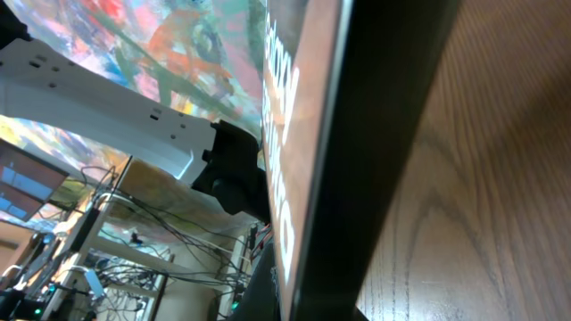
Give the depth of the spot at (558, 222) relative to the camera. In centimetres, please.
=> 21.9cm
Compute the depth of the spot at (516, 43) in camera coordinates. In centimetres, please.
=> 32.0cm
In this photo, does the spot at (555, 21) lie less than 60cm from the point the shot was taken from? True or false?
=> True
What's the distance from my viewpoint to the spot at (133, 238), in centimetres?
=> 220.0cm
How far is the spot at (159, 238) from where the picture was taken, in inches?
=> 82.7in
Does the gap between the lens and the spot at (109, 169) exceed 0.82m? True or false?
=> True
